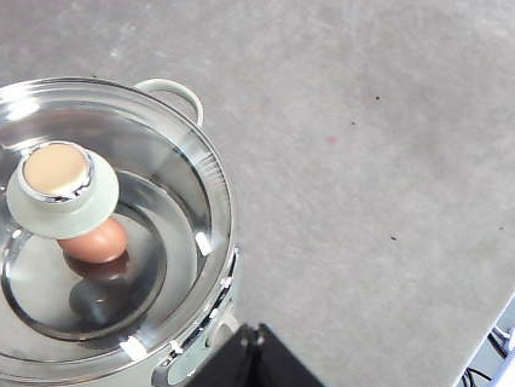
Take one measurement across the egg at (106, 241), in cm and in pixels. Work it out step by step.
Real size: about 4.6 cm
Edges: (71, 257), (126, 233)
Size in pixels = sqrt((126 - 71)^2 + (257 - 233)^2) = 60 px
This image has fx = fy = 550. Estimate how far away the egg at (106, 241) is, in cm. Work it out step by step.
Depth = focal length * real size / size in pixels = 550 * 4.6 / 60 = 42.2 cm
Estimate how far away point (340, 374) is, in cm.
50.7
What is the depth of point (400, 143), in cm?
63.1
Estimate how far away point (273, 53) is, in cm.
66.4
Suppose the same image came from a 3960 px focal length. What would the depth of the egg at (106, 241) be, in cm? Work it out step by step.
Depth = focal length * real size / size in pixels = 3960 * 4.6 / 60 = 303.6 cm
